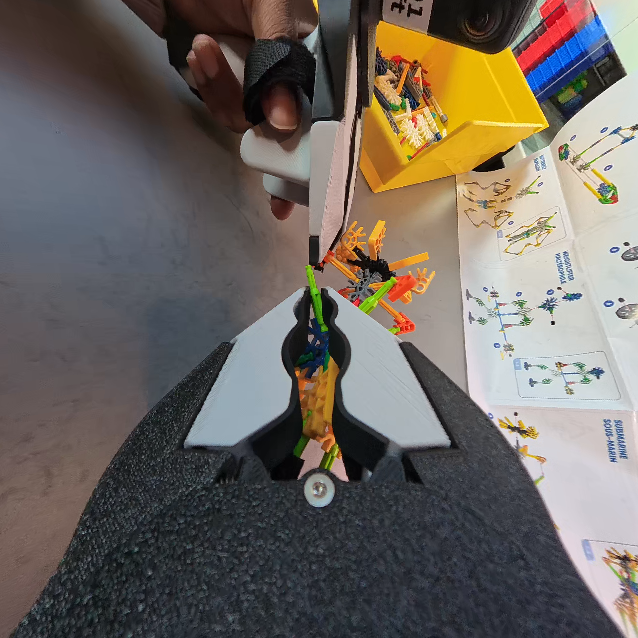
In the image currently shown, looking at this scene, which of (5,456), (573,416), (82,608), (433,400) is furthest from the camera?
(573,416)

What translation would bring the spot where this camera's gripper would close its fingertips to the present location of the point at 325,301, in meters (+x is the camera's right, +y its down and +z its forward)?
(0.003, 0.006, -0.028)

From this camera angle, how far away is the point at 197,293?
0.537 feet

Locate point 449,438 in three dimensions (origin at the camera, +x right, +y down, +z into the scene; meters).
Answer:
(0.032, 0.029, 0.065)

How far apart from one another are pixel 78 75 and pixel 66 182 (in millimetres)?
75

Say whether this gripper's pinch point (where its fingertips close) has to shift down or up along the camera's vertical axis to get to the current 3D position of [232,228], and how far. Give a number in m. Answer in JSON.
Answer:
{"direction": "up", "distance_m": 0.049}

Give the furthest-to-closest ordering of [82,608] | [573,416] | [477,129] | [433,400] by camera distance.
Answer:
[573,416] → [477,129] → [433,400] → [82,608]

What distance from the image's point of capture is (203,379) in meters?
0.081

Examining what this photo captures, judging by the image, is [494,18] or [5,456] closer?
[5,456]

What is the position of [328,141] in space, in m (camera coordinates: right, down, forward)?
(0.004, -0.081, 0.123)

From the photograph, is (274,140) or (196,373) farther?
(274,140)

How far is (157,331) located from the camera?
14.7 cm

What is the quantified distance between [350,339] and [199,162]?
175 mm

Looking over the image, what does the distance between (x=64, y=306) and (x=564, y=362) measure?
405mm

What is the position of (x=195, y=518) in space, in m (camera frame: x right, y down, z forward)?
(-0.022, 0.036, 0.048)

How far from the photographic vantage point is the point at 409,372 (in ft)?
0.276

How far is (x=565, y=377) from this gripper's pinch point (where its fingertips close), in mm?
283

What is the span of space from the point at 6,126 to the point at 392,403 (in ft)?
0.734

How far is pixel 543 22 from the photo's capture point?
10.948 feet

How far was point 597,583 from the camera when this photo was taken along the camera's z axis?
21.7 cm

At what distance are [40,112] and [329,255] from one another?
0.174m

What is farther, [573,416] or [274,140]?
[573,416]

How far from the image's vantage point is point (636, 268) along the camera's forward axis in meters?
0.253

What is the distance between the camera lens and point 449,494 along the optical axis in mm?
55

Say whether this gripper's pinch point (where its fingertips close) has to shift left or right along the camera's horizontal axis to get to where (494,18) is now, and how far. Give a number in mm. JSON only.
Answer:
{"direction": "right", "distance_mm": 91}

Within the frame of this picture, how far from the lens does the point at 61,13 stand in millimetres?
164

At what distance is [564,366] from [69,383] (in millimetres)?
395
